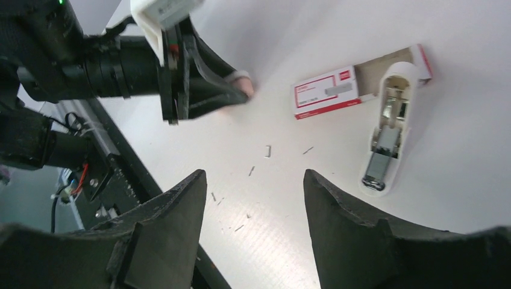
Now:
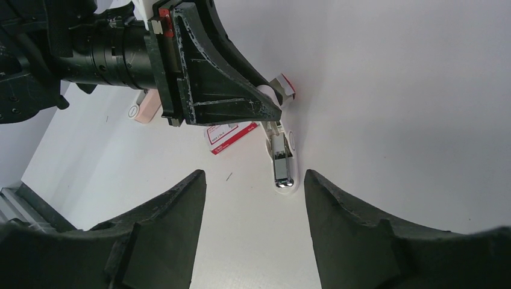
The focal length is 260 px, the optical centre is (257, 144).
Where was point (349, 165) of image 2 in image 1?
[477, 197]
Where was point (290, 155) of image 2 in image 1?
[395, 155]
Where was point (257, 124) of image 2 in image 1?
[362, 101]
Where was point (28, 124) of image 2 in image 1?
[91, 12]
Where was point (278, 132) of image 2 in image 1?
[393, 124]
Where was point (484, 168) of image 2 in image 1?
out of view
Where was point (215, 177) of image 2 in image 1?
[291, 144]
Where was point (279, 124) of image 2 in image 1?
[400, 116]
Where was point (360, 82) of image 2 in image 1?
out of view
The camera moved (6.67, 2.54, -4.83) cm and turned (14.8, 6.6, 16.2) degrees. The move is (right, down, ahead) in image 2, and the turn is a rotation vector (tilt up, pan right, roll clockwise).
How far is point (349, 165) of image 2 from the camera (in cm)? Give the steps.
Same point in image 1: (477, 197)
Lens distortion: small
With the camera's turn undone = (477, 197) rotated by (-14.8, -6.6, -16.2) degrees = (455, 203)
Shift in x = 455 - 349 = 106 px
Pixels from centre = 455 - 257 = 198 px
Depth = (focal length · move right - pixels from centre · move ahead) / shift = (260 · 6.67 - 198 · (-4.83)) / 106 = (1734.2 - (-956.34)) / 106 = 2690.54 / 106 = 25.4 cm
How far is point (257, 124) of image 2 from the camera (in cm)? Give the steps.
Same point in image 1: (362, 101)
Lens distortion: small
With the camera's turn undone = (362, 101) rotated by (-14.8, -6.6, -16.2) degrees = (321, 146)
Shift in x = 321 - 257 = 64 px
Pixels from centre = 321 - 257 = 64 px
Depth = (focal length · move right - pixels from centre · move ahead) / shift = (260 · 6.67 - 64 · (-4.83)) / 64 = (1734.2 - (-309.12)) / 64 = 2043.32 / 64 = 31.9 cm
